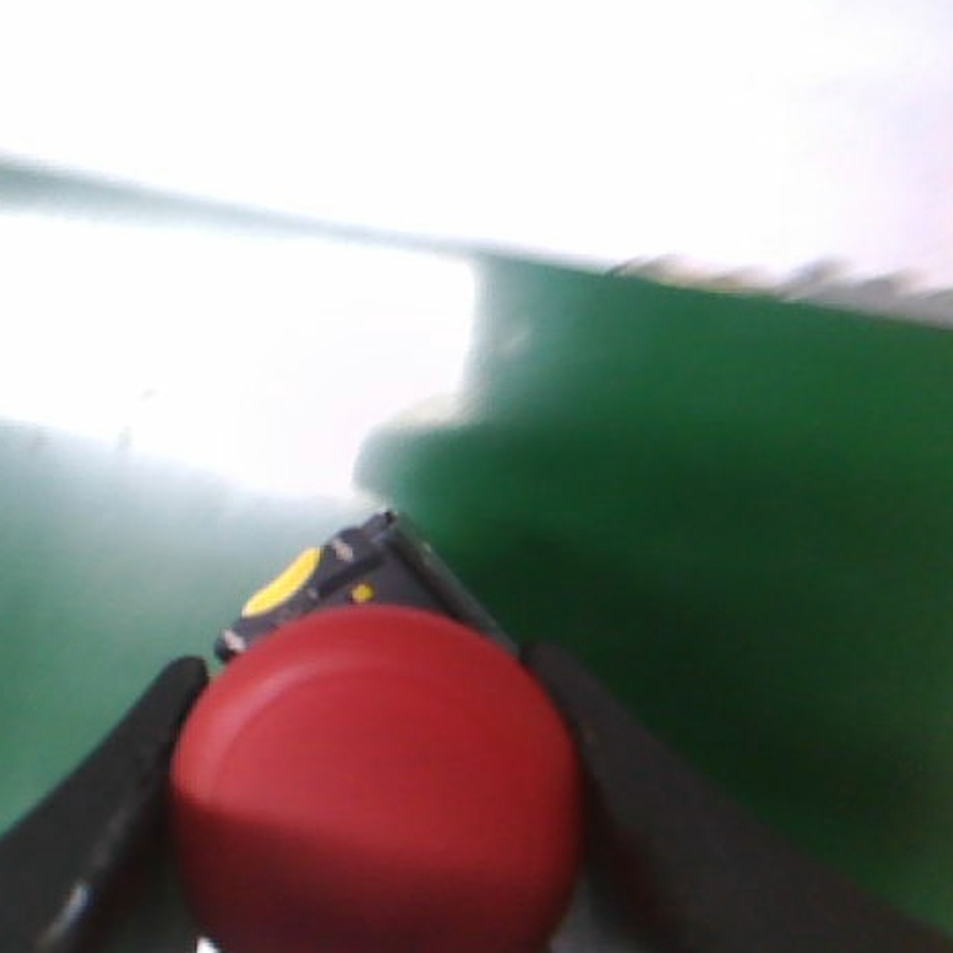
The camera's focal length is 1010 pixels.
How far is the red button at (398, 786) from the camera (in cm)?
8.6
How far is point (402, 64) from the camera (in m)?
0.28
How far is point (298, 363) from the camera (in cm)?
21.0
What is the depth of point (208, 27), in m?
0.29
